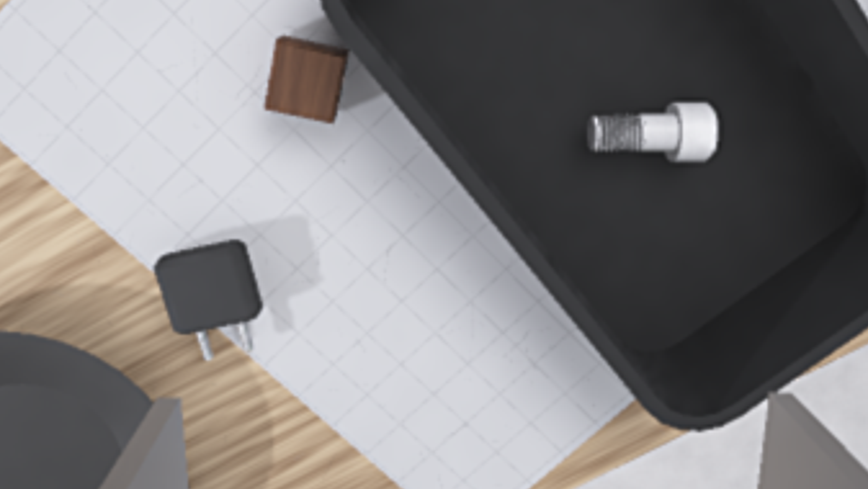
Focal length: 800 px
### Relative to the gripper, where exactly is the bolt at column 660, row 132: left/right, above/below, ahead/behind?
3.7 inches right / 0.6 inches up / 8.6 inches forward

### Looking at the image, is the charger at column 209, row 292 situated on the gripper's left or right?
Left

### From the tips of the fingers, how far forward along the approach axis is the cube at column 305, row 78?
8.2 inches

### For pointing straight at the bin at column 640, row 11, is the needed shift up or down in the camera frame?
Up

### Q: lateral offset of the cube at column 305, row 78 from the end effector's fingertips.
2.0 inches left

### Robot, how far are your fingertips from the spot at pixel column 544, row 346?
10.5 inches

### how far sideways is the bin at column 640, row 11 from the tool tip
3.5 inches right

### Along the approach vector, what's the offset from the TCP to the bin at column 640, row 11?
9.4 inches

